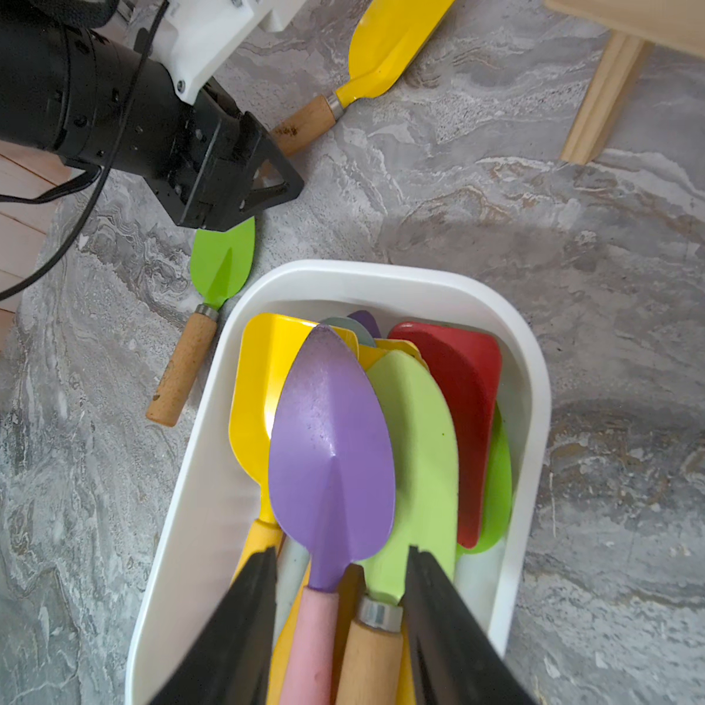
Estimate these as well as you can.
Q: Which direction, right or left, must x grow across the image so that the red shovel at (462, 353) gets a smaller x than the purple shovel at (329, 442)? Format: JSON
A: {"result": "left"}
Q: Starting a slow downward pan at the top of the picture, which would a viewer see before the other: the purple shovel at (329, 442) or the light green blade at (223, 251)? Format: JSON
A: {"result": "the light green blade"}
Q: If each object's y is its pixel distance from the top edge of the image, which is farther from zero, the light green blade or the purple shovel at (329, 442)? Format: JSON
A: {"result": "the purple shovel"}
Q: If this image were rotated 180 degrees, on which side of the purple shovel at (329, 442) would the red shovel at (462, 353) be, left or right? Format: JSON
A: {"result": "left"}
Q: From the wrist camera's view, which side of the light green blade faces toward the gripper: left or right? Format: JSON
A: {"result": "right"}
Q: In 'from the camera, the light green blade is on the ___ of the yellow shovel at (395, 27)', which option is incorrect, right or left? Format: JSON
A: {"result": "right"}
